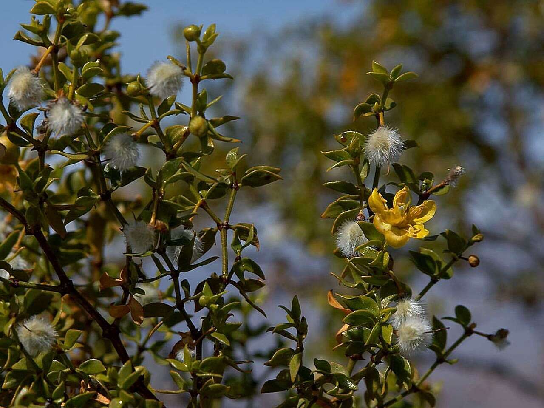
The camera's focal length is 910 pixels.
* **the yellow flower at (400, 217) camera distance:** 0.264 m
* **the fuzzy white seed capsule at (25, 89) observed depth:** 0.254 m
* **camera range to the green leaf at (361, 303):** 0.261 m
* **true distance the yellow flower at (400, 217) to the surface at (43, 179):** 0.103 m
* **lens-to-surface at (43, 179) distance:** 0.257 m
* **the surface at (117, 135) observed depth:** 0.255 m
